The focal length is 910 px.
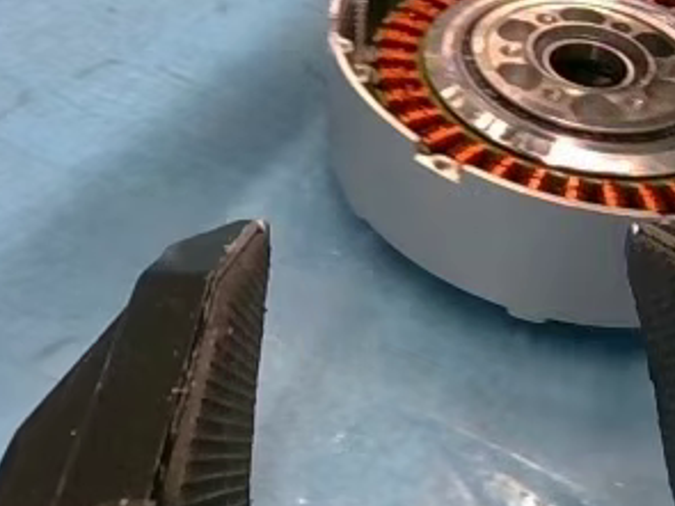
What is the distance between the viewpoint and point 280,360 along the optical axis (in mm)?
145

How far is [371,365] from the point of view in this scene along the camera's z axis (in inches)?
5.72

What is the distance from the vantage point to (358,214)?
0.169 meters

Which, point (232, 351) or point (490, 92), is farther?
point (490, 92)

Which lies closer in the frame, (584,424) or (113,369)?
(113,369)

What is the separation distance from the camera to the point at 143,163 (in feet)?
0.573

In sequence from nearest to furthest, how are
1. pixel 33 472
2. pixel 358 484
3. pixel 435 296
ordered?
pixel 33 472 → pixel 358 484 → pixel 435 296

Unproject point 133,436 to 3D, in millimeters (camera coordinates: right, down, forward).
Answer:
(-15, 13, 69)

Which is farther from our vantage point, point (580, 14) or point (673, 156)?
point (580, 14)

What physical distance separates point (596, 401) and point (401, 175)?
0.154ft

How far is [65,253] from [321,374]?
50 millimetres

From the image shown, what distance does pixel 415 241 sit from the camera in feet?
0.488

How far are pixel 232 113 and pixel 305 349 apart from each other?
63mm

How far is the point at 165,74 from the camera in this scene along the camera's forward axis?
195 millimetres

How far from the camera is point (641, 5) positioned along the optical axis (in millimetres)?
177

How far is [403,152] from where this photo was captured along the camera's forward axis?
0.459 ft

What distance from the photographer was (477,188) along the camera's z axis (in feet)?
0.435

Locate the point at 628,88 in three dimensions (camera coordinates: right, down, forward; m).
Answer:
(0.052, -0.029, 0.157)

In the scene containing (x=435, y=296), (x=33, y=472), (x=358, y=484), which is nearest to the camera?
(x=33, y=472)

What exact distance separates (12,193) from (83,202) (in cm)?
1.3

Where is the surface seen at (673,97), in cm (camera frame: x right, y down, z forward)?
(6.0, -2.8, 15.6)

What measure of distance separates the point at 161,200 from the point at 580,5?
0.091 m

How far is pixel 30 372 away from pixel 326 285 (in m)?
0.049
